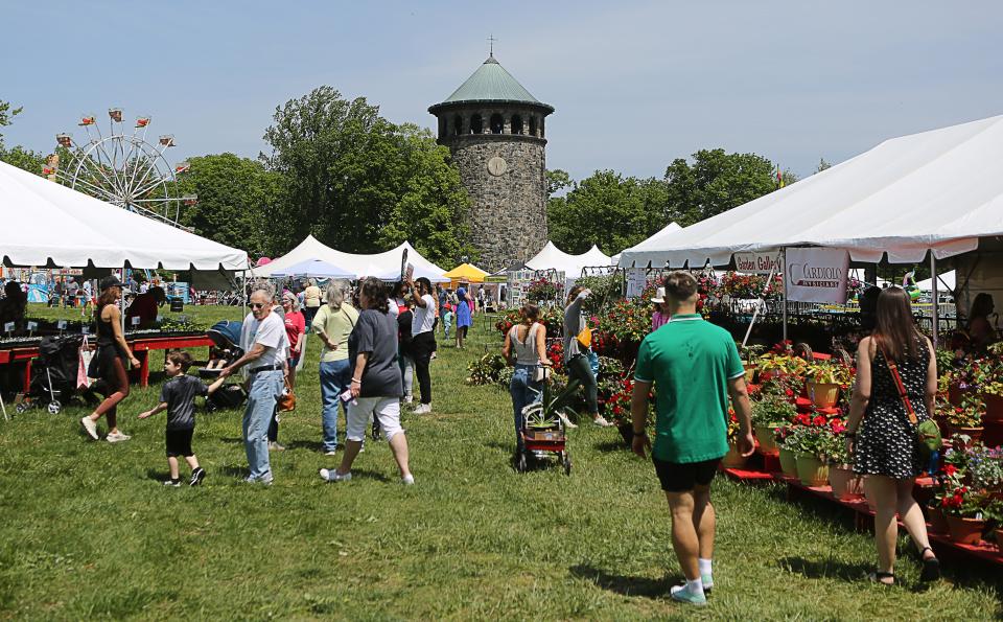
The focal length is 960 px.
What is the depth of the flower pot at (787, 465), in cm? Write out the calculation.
Opposite edges: (786, 448), (789, 478)
Real span ≈ 22.1 cm
Span in pixels = √((789 − 786)² + (478 − 448)²) = 30 px
Distance from the camera = focal length × real span / span in pixels = 960 × 22.1 / 30 = 707.2 cm
